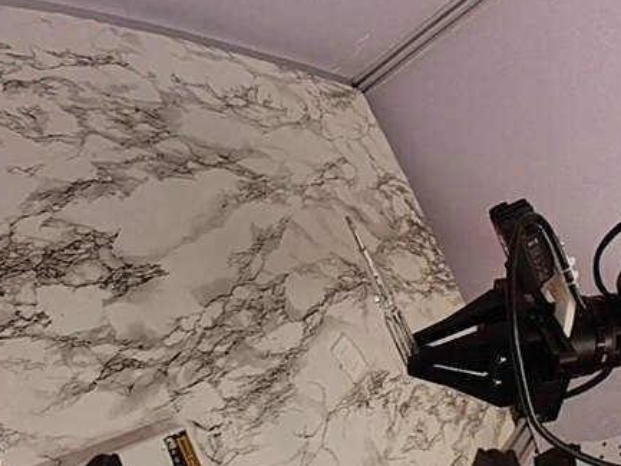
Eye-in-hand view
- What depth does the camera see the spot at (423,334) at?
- Around 323 millimetres
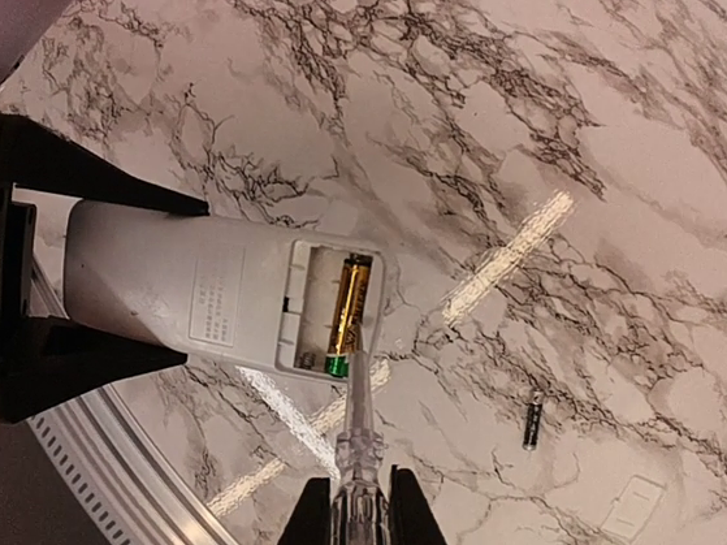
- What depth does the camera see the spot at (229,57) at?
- Around 336 millimetres
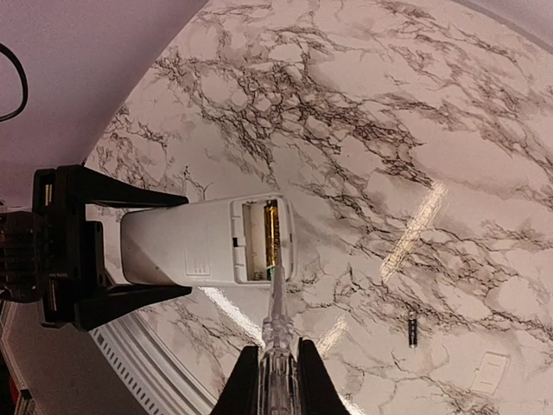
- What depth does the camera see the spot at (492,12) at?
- Around 318 millimetres
